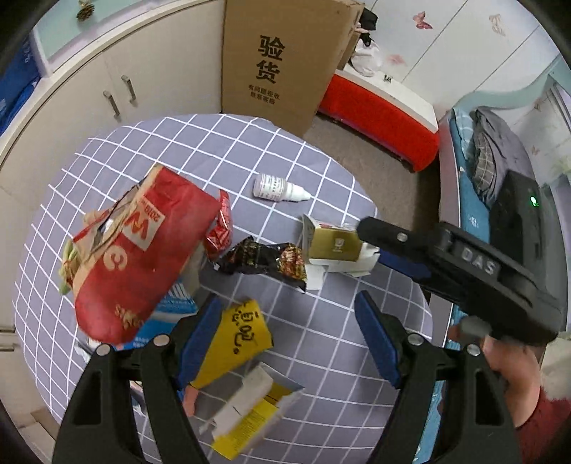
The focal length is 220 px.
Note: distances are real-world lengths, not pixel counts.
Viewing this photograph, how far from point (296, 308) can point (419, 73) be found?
5.061 feet

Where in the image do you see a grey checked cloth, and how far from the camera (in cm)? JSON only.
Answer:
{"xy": [303, 171], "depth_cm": 25.0}

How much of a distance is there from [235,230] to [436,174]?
1.74 metres

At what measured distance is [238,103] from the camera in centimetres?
90.9

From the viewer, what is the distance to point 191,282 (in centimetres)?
16.4

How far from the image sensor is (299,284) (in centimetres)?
19.7

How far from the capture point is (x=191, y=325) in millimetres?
82

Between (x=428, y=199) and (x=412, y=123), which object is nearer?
(x=412, y=123)

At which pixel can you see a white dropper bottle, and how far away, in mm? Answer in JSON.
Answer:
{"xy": [278, 187], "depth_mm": 211}

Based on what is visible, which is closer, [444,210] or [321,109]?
[444,210]

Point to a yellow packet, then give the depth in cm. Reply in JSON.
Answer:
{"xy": [242, 338], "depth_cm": 15.6}

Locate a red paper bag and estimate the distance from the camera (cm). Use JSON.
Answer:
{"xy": [142, 250], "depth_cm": 10.9}

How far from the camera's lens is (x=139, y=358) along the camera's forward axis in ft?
0.20

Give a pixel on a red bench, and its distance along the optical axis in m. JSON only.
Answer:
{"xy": [385, 114], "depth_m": 0.997}

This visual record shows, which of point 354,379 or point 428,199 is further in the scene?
point 428,199

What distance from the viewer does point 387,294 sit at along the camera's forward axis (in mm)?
228

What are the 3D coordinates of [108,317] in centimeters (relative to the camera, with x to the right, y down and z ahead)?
(-10.0, 4.4, 8.6)

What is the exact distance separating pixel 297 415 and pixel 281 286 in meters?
0.14

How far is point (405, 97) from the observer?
0.95m

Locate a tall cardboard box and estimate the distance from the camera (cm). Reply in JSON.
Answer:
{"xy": [285, 61], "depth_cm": 63.0}

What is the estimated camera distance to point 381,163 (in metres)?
1.25

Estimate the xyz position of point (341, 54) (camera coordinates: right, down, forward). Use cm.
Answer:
(24.1, -81.8, 69.0)

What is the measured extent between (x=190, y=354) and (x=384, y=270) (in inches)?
8.78
